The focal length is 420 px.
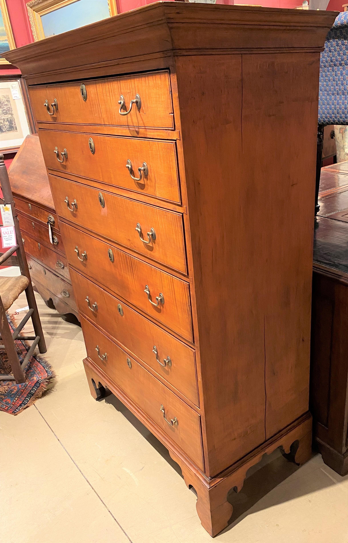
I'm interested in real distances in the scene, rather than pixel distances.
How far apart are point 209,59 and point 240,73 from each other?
0.11 m

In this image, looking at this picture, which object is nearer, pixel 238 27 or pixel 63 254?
pixel 238 27

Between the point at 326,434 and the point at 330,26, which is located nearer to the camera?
the point at 330,26

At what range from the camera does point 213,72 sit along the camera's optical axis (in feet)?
3.25

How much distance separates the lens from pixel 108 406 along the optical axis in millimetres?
2201

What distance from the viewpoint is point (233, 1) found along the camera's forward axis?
115 inches

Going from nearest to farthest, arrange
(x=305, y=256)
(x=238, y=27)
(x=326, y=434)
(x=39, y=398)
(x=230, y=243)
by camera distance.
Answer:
1. (x=238, y=27)
2. (x=230, y=243)
3. (x=305, y=256)
4. (x=326, y=434)
5. (x=39, y=398)

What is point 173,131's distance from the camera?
100 centimetres

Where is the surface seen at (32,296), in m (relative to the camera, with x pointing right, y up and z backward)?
(-0.91, -0.16, -2.67)

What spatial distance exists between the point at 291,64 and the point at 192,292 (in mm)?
689

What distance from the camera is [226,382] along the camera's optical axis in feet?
4.39

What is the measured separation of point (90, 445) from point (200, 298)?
3.93 feet

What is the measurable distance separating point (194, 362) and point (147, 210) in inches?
19.1

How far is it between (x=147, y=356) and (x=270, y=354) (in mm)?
457

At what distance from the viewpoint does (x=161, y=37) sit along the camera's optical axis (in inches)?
35.8

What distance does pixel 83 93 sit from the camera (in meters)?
1.34

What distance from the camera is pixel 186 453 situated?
154 cm

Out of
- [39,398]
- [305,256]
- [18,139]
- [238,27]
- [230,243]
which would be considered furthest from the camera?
[18,139]

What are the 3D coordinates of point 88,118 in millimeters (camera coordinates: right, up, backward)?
(-282, 506, -1370)

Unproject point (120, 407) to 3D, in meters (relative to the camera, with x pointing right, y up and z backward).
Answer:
(-0.28, -0.71, -2.19)

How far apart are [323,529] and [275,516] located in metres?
0.17

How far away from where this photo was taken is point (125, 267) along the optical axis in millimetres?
1495
